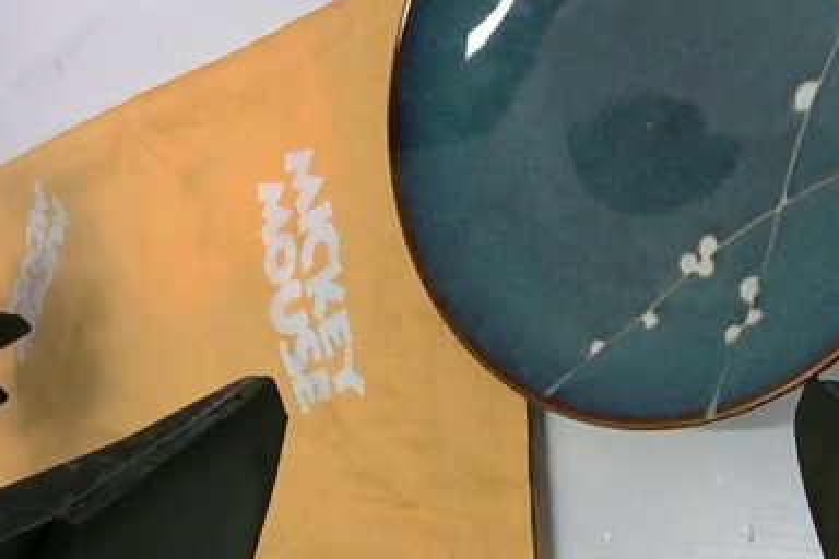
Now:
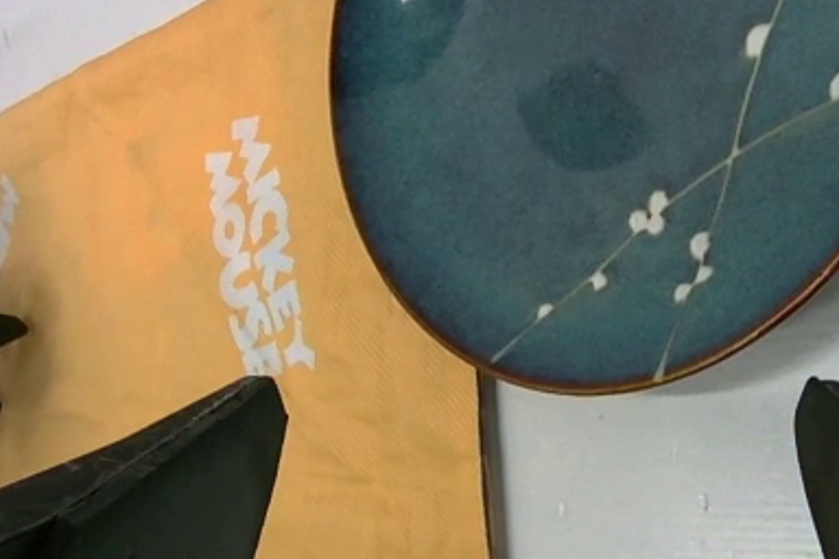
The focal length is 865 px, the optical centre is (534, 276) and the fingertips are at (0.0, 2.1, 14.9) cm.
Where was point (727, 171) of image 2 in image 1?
[776, 219]
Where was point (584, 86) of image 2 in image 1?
[636, 133]
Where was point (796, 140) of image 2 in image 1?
out of view
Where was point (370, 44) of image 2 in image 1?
[427, 88]
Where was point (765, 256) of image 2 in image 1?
[814, 302]
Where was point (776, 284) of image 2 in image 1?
[825, 330]
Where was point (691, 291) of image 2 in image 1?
[741, 333]
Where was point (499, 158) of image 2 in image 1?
[552, 199]
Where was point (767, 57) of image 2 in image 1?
[816, 113]
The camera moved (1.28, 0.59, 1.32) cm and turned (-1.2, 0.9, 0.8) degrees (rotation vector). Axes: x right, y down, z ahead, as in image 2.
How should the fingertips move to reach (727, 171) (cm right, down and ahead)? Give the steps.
Match in image 1: (776, 219)
Lens distortion: small
Corrected for the turn = (776, 219) rotated by (1.2, -0.9, -0.8) degrees = (761, 198)
Disparity in x = 761 - 727 = 34 px
Pixels from centre = 761 - 534 = 227 px
Depth = (focal length * move right - pixels from centre * move ahead) / disparity = (865 * 1.28 - 227 * 1.32) / 34 = (1107.2 - 299.64) / 34 = 807.56 / 34 = 23.8 cm
Right of the camera = (x - centre x) * depth / focal length = (727 - 534) * 23.8 / 865 = 5.3 cm
Down from the camera = (y - centre y) * depth / focal length = (171 - 276) * 23.8 / 865 = -2.9 cm
From the fingertips = (right, down, depth) - fingertips = (5.3, -2.9, 23.8) - (0.0, 2.1, 14.9) = (5.3, -5.0, 8.9) cm
If I closed now, would that point be between the fingertips? no
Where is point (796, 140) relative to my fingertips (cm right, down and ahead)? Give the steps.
Match in image 1: out of view, so can't triangulate
Depth ≈ 21.7 cm
Right of the camera = (x - centre x) * depth / focal length = (796 - 534) * 21.7 / 865 = 6.6 cm
Down from the camera = (y - centre y) * depth / focal length = (140 - 276) * 21.7 / 865 = -3.4 cm
From the fingertips = (right, down, depth) - fingertips = (6.6, -3.4, 21.7) - (0.0, 2.1, 14.9) = (6.6, -5.5, 6.8) cm
If I closed now, would that point be between the fingertips? no
